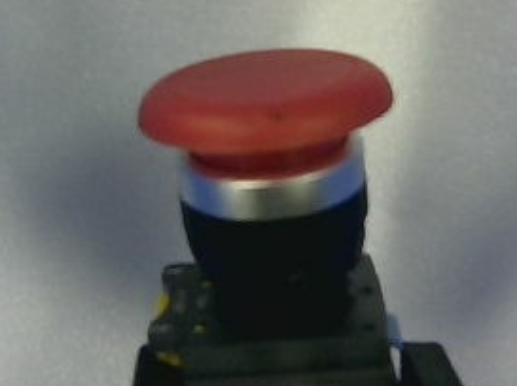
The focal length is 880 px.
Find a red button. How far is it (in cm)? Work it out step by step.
Position in the image: (273, 110)
Opposite edges: (138, 119), (388, 106)
Size in pixels = √((388 − 138)² + (119 − 106)²) = 250 px
Physical size ≈ 4.0 cm
Depth = focal length × physical size ÷ size in pixels = 880 × 4.0 ÷ 250 = 14.1 cm
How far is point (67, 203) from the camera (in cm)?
19.2
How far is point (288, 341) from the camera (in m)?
0.139
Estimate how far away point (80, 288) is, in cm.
19.7
